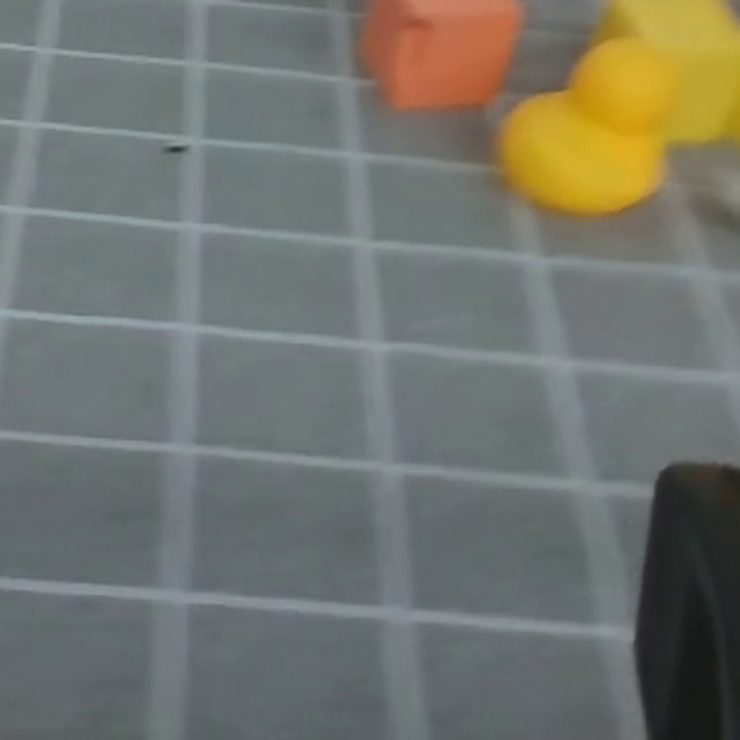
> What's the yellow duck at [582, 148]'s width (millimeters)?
39 mm.
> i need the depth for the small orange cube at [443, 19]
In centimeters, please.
42.7 cm.
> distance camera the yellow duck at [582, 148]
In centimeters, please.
40.8 cm.
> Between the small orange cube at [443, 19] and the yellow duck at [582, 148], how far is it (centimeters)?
5.8 cm.
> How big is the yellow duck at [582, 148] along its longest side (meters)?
0.055 m.
